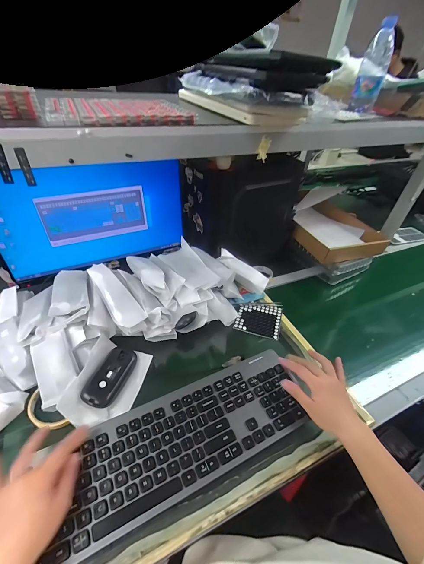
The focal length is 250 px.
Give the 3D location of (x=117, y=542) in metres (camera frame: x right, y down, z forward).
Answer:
(-0.113, 0.311, 0.301)

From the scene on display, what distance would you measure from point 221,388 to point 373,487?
9.45 inches

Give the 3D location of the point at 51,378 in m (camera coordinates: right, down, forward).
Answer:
(-0.264, 0.160, 0.416)

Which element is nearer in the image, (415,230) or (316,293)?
(316,293)

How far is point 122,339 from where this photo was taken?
1.661ft

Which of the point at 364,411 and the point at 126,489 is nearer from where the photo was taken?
the point at 126,489

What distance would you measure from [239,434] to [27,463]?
0.925 feet

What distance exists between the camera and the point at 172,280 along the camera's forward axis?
501 mm

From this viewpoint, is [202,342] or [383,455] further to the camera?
[202,342]

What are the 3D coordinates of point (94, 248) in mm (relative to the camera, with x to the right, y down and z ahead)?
(-340, -98, 730)

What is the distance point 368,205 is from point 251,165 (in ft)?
3.478

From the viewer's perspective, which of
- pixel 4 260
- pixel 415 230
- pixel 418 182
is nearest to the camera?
pixel 4 260

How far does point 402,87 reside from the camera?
2.140ft

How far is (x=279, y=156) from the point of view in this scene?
703 mm

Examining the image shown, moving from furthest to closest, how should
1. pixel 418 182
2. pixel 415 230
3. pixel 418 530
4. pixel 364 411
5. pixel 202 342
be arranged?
pixel 415 230, pixel 418 182, pixel 202 342, pixel 364 411, pixel 418 530

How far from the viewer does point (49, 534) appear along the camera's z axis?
272 mm

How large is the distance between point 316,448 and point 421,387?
1.281 feet

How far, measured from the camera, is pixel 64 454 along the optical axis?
12.49 inches

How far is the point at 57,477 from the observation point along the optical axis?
298 millimetres

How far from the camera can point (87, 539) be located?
0.293 meters

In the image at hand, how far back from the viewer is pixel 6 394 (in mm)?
393

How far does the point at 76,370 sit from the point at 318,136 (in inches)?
47.24

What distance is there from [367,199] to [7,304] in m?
1.647
